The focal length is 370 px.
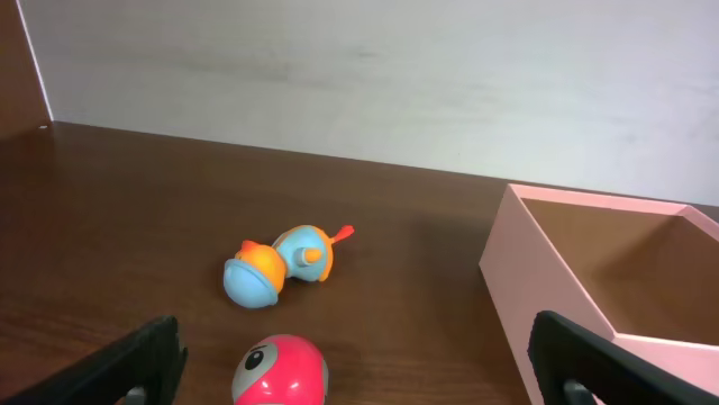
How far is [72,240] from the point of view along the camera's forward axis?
371mm

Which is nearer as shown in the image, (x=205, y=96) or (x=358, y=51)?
(x=358, y=51)

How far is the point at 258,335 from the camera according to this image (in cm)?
29.7

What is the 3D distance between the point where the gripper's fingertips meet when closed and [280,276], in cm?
23.4

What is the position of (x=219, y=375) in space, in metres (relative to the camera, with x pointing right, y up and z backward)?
(-0.102, -0.125, -0.263)

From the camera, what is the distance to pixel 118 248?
0.369 metres

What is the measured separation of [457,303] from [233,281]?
210 mm

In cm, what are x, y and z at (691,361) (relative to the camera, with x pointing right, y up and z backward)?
(19.4, -9.2, -21.1)

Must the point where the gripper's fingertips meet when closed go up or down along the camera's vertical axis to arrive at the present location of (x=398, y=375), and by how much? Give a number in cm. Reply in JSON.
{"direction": "down", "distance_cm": 9.8}

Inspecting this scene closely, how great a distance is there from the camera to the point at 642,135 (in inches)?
22.84

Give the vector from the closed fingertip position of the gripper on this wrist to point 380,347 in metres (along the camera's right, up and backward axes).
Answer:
(0.018, -0.084, -0.205)

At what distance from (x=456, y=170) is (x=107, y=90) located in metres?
0.606

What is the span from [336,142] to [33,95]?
0.508 m

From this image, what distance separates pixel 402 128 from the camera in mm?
602

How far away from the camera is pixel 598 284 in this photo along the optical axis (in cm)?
39.9

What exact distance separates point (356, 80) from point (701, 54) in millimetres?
497

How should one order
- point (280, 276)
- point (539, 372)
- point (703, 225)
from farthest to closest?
point (703, 225), point (280, 276), point (539, 372)

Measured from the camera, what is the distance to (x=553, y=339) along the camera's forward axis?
8.5 cm

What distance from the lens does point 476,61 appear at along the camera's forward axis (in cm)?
54.5

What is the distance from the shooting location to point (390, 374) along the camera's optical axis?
0.917 feet

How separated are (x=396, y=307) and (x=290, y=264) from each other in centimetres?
10.6

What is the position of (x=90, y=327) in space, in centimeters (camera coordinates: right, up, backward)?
(-21.3, -9.8, -28.4)

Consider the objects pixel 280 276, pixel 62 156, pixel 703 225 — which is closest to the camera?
pixel 280 276

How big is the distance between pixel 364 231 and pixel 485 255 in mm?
142

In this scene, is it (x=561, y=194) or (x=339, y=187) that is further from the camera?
(x=339, y=187)

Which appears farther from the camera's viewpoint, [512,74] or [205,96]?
[205,96]

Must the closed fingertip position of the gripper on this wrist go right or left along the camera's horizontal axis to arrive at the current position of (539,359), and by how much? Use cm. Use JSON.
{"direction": "right", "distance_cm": 4.6}
